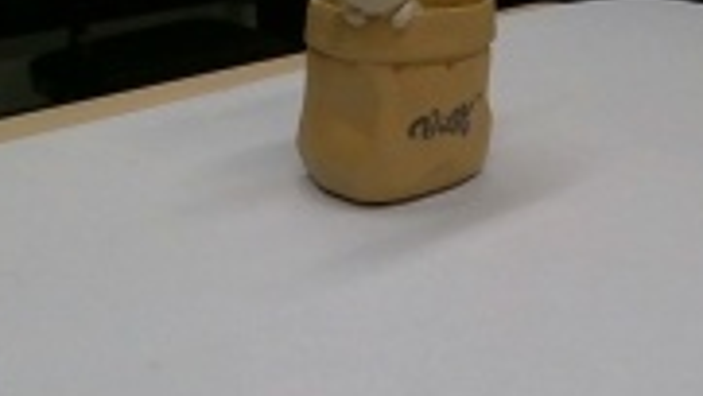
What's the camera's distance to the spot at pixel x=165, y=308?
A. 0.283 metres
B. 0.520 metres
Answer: A.
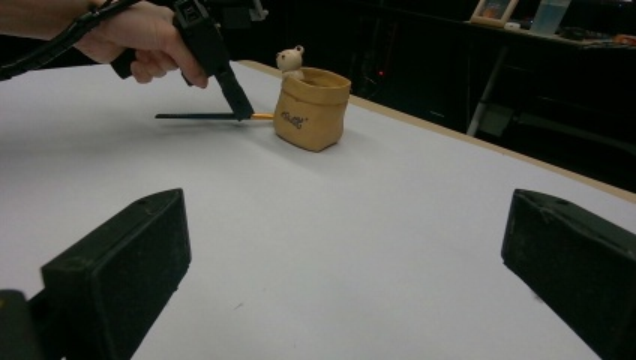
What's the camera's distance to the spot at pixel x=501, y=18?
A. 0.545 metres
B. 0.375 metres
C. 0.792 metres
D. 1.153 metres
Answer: D.
